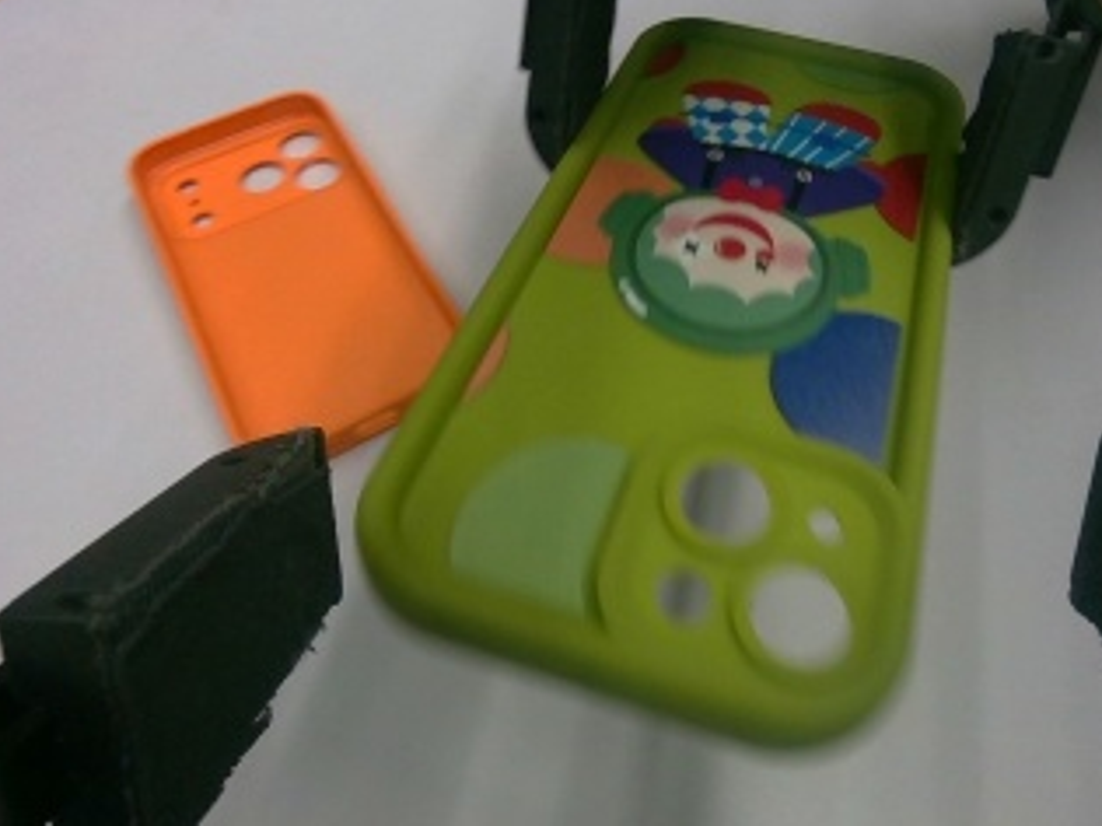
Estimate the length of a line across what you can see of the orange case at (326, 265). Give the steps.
Real size ≈ 7.5 cm
Edge pixels: (187, 320), (406, 234)
Size in the image = √((406 − 187)² + (320 − 234)²) = 235 px
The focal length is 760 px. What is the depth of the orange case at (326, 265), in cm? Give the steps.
Depth = focal length × real size / size in the image = 760 × 7.5 / 235 = 24.3 cm
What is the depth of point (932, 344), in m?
0.123
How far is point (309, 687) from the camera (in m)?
0.189
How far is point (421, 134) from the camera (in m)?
0.295
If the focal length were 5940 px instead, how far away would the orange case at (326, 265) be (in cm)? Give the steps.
Depth = focal length × real size / size in the image = 5940 × 7.5 / 235 = 189.6 cm
